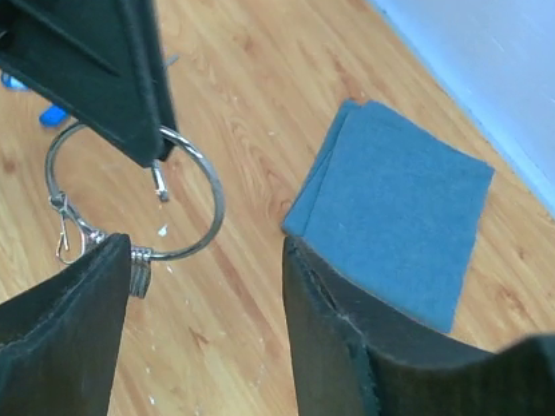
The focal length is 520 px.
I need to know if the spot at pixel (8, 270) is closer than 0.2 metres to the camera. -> No.
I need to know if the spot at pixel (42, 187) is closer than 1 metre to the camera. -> Yes.
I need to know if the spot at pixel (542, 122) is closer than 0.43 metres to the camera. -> No.
